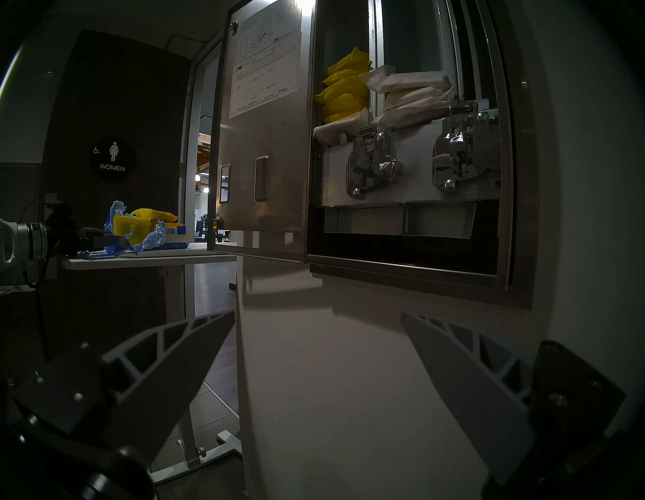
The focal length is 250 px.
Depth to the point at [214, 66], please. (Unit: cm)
175.2 centimetres.
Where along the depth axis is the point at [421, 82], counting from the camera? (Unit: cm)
27.5 centimetres.
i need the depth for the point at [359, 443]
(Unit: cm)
39.8 centimetres.
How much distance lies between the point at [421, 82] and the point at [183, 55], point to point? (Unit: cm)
212.9 centimetres.
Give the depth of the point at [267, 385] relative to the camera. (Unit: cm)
57.9 centimetres.
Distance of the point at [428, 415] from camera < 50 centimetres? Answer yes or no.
Yes.
